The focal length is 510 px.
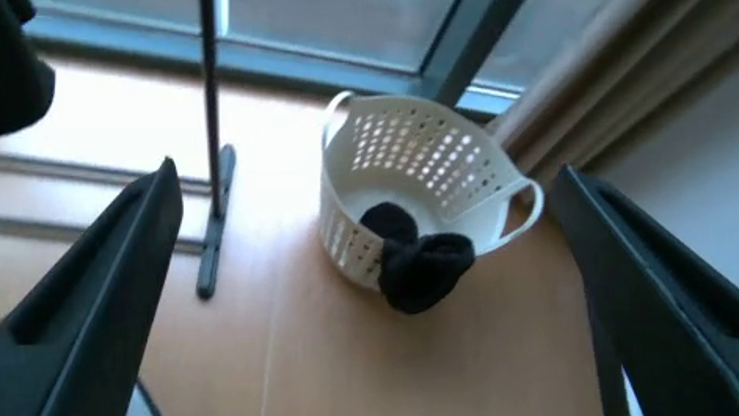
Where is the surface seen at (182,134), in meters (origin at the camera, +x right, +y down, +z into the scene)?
(-0.500, -0.197, 1.319)

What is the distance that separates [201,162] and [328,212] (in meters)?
0.429

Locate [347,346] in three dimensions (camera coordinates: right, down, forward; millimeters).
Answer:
(-54, 323, 1194)

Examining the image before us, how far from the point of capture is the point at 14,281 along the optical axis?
1047 mm

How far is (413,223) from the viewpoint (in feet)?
4.457

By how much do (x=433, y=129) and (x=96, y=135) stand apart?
0.851 meters

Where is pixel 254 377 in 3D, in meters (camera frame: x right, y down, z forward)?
(-0.255, 0.374, 1.106)

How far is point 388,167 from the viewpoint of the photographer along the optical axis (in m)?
1.345

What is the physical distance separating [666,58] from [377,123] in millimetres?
586

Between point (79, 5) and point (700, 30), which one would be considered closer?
point (700, 30)

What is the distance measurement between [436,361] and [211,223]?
63.6 centimetres

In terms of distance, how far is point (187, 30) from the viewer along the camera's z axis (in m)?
1.390

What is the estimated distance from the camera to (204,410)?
1050 millimetres

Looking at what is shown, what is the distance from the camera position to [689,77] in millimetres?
1063

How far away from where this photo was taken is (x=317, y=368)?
1.153 metres

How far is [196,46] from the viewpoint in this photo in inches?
55.01

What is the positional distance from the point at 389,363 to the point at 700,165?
807mm

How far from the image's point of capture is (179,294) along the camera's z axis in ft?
3.728

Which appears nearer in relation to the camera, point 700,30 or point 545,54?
point 700,30

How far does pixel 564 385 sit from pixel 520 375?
0.389 ft
